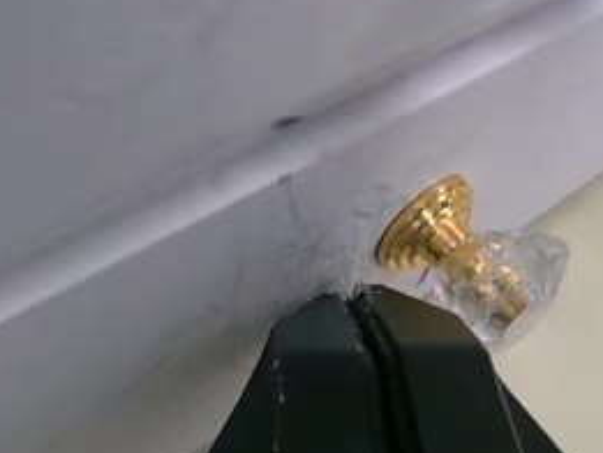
what is distance of the gold knob at (430, 227) to the camera

97 millimeters.

I'd like to know the distance between the point at (453, 394) and the gold knob at (430, 227).

Estimated: 27 millimeters.

How much further from the lens than the point at (447, 8) is the point at (534, 84)?

22 millimeters.

Can you estimate how far the point at (534, 84) is from the point at (269, 396)?

~45 millimeters

The point at (458, 47) to the point at (518, 264), how far?

26 millimeters or so.

Next: depth of the point at (518, 264) minus depth of the point at (88, 93).

Something like 42 millimeters.

